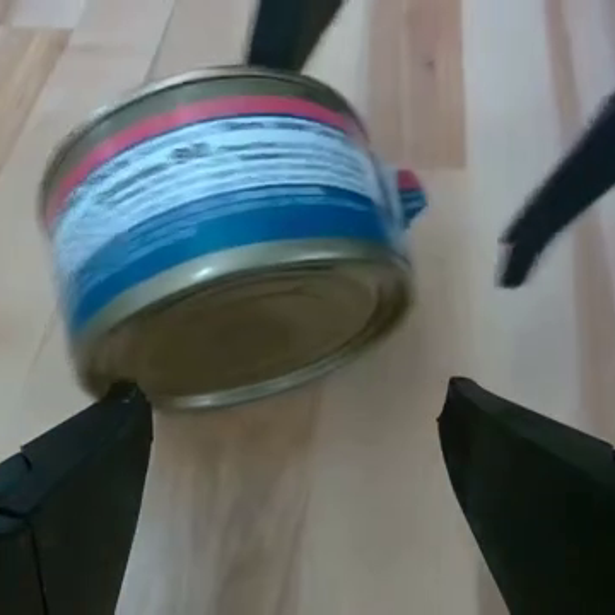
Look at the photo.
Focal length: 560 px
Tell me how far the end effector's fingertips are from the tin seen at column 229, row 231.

3.8 cm

